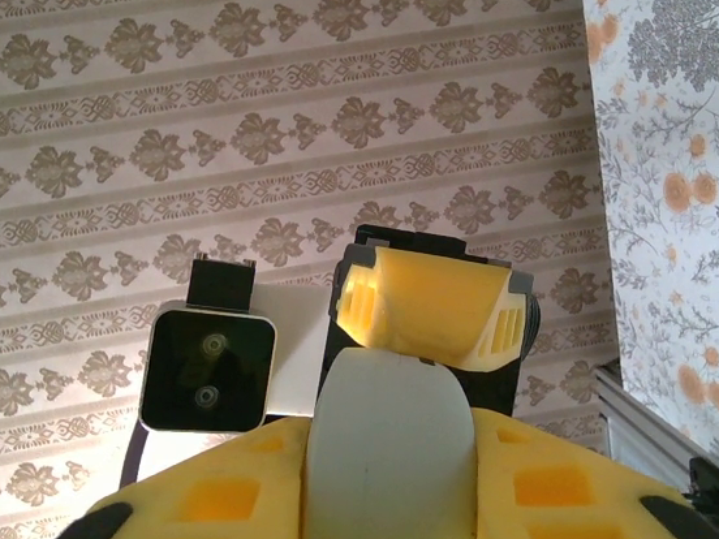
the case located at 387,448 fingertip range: 0.8 inches.
